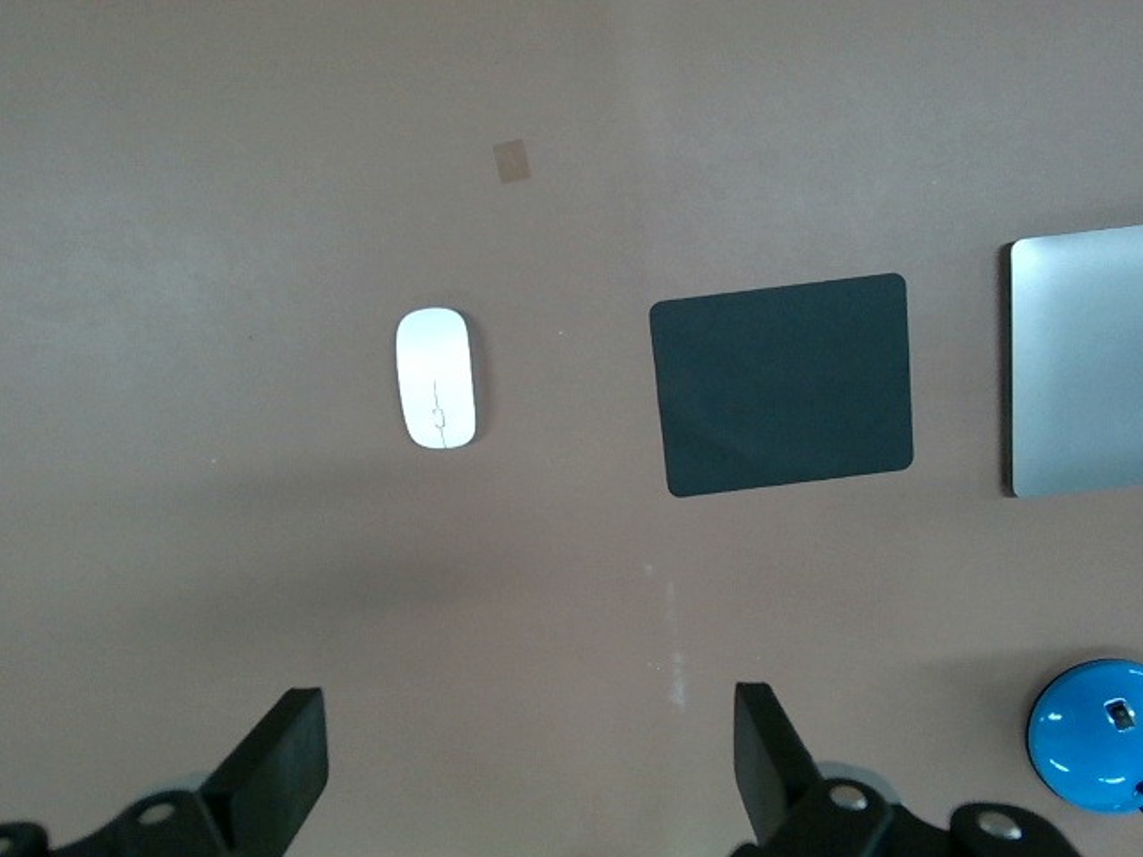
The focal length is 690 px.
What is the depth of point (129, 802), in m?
0.63
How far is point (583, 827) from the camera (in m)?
0.64
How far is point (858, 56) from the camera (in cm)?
51.9
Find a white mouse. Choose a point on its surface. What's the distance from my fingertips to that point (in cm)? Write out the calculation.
Where the fingertips would meet: pixel (533, 697), depth ~ 16.4 cm
White mouse: pixel (434, 356), depth ~ 54.9 cm
Forward = object depth - fingertip depth = 54.9 - 16.4 = 38.5 cm
Right of the fingertips ~ -10.2 cm
Down from the fingertips ~ -12.6 cm
Straight-line distance = sqrt(forward**2 + right**2 + down**2) = sqrt(38.5**2 + (-10.2)**2 + (-12.6)**2) = 41.8 cm
